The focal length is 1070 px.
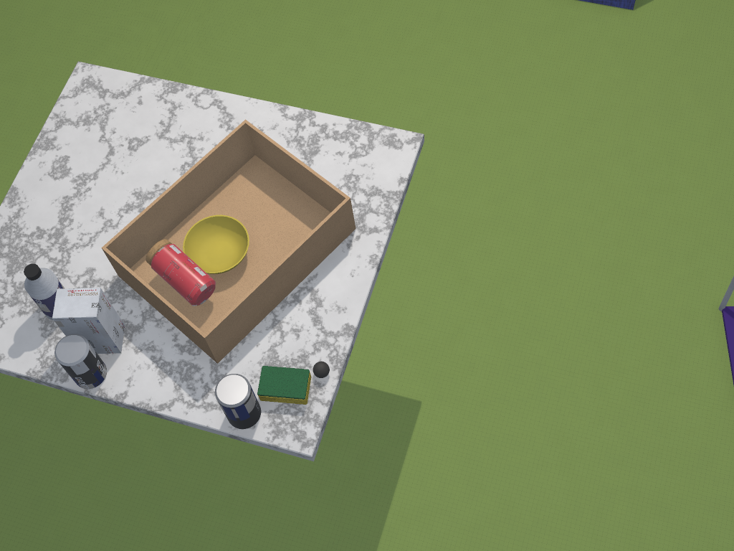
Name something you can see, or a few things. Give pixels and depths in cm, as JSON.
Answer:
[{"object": "jar", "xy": [180, 272], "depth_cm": 210.5}, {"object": "sponge", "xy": [284, 384], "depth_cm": 204.0}]

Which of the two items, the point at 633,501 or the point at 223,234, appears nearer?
the point at 223,234

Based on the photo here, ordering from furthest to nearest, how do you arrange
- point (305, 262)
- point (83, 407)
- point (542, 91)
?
point (542, 91)
point (83, 407)
point (305, 262)

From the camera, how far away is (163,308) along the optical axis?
209.5 cm

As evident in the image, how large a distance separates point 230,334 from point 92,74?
795 mm

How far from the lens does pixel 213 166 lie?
7.327ft

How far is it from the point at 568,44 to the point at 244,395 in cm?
199.4

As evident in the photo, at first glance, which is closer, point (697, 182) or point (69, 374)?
point (69, 374)

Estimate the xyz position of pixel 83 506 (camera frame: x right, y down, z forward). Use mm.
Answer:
(-755, 614, 2863)

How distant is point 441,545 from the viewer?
2.74 metres

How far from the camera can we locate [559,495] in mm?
2775

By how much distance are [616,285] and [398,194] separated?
1.03m

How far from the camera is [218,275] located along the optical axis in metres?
2.20

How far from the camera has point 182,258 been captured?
6.958 feet

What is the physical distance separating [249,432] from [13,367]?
19.88 inches

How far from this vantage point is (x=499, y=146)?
3.30 metres

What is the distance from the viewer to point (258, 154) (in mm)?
2315

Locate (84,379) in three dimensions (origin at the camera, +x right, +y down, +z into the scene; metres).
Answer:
(-0.541, 0.198, 2.058)
